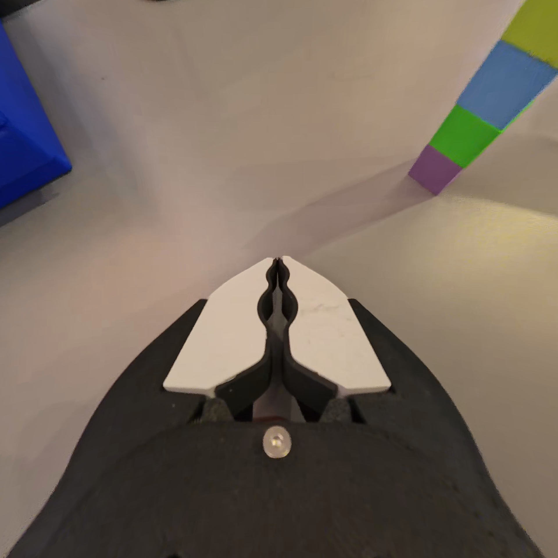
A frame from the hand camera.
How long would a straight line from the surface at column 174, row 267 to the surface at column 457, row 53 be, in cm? 26.6 centimeters
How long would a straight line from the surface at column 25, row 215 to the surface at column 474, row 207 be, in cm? 31.5 centimeters
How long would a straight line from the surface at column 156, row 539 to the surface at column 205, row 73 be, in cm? 26.2 centimeters
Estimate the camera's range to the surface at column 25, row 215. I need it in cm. 17.3 centimeters
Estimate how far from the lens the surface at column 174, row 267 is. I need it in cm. 15.7 centimeters
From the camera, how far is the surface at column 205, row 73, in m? 0.191 meters
